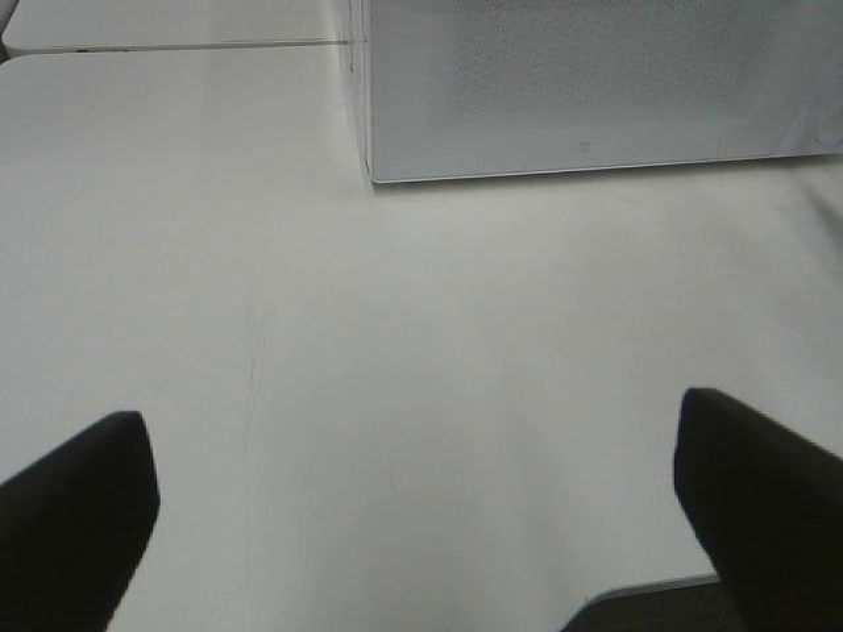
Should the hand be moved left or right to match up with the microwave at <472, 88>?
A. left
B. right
B. right
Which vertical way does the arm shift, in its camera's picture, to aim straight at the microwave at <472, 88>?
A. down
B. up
B. up
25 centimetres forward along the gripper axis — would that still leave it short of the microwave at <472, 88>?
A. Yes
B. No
A. Yes
